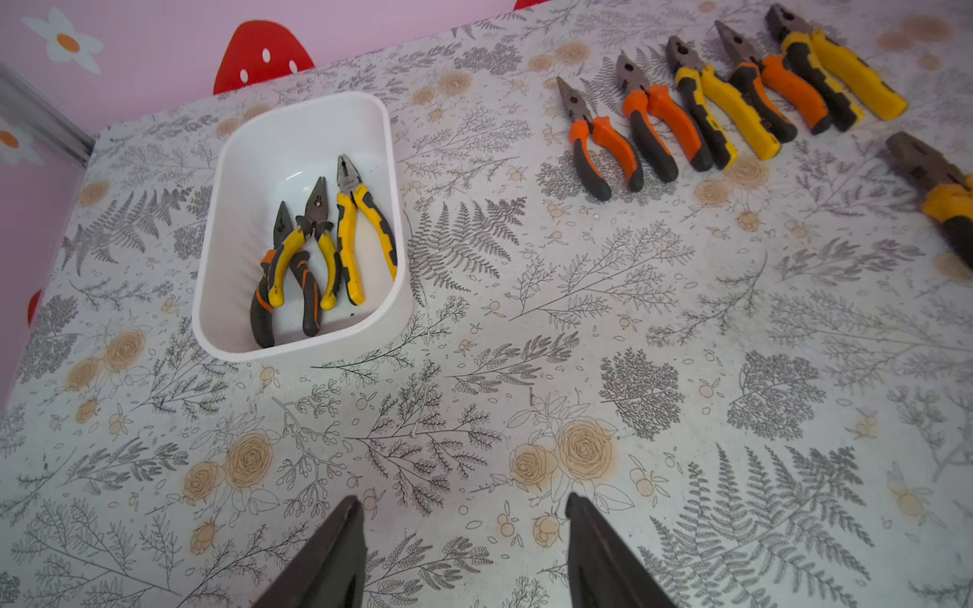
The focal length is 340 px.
lateral gap from the fingertips to the yellow-handled pliers at 356,201	4.5 inches left
lateral gap from the fingertips to the white storage box at 285,148	7.3 inches left
the yellow-handled pliers at 356,201 axial distance ahead of gripper	10.8 inches
approach-axis distance from the jaw tips to the white storage box at 285,148	12.0 inches
in-hand camera vertical offset from the gripper axis to the white storage box at 285,148	2.9 inches up
